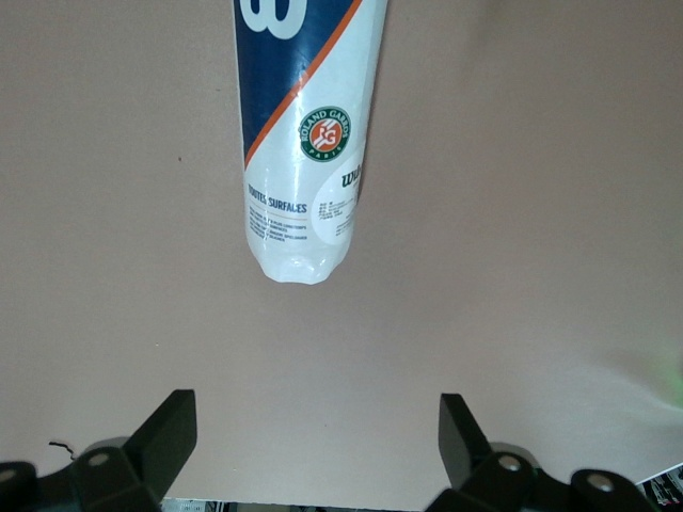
I'm checking: the spot at pixel (217, 491) further than 40 centimeters from the camera? Yes.
I'd like to know the distance between the spot at pixel (215, 441) and the spot at pixel (164, 479). Report lengths in cm. Roughly 56.1 centimeters.
Measure the straight-line distance from the spot at pixel (660, 220) to the spot at pixel (97, 64). Report lengths in cm. Roughly 43.3 centimeters.
